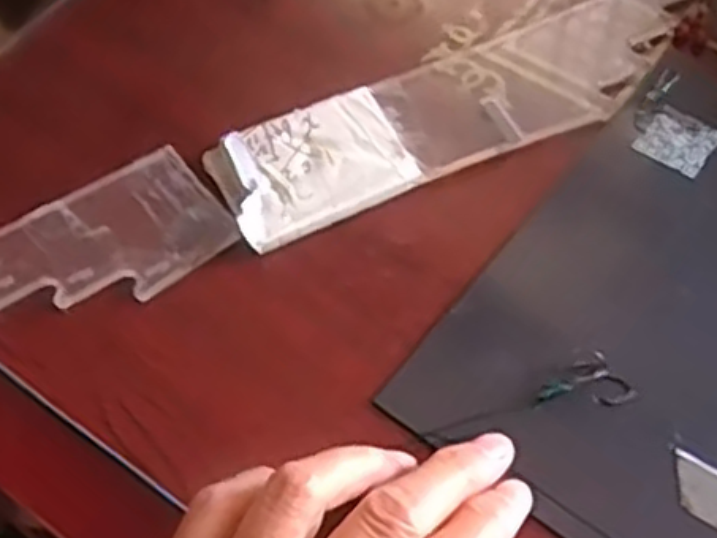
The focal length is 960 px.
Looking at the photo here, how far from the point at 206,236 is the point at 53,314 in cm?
6.4

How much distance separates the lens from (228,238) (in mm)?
376

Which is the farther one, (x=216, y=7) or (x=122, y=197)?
(x=216, y=7)

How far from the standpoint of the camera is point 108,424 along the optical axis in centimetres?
33.6

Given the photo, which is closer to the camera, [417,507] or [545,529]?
[417,507]

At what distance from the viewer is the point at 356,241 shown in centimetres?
37.4

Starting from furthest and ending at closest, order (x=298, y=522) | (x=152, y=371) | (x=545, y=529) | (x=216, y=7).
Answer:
(x=216, y=7) > (x=152, y=371) > (x=545, y=529) > (x=298, y=522)

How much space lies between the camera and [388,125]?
39.8cm

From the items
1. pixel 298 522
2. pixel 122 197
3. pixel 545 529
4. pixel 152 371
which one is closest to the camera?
pixel 298 522

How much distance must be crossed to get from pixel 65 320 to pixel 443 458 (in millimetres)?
155

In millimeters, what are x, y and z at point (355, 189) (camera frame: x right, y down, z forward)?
(-1, -32, 380)

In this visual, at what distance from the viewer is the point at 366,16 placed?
1.447 ft

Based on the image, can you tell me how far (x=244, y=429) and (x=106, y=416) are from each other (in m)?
0.048

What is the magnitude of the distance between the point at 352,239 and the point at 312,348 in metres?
0.050

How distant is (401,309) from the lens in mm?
361

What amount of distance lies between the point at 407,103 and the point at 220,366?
0.456 feet

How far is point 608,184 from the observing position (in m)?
0.381

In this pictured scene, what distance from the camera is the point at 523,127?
15.72 inches

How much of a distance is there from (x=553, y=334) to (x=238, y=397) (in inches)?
4.51

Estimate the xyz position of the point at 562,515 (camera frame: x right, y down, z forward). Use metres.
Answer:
(0.066, 0.080, 0.309)

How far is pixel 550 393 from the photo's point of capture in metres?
0.329

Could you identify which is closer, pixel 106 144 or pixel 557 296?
pixel 557 296

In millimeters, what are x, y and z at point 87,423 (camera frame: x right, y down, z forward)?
(-93, 53, 337)
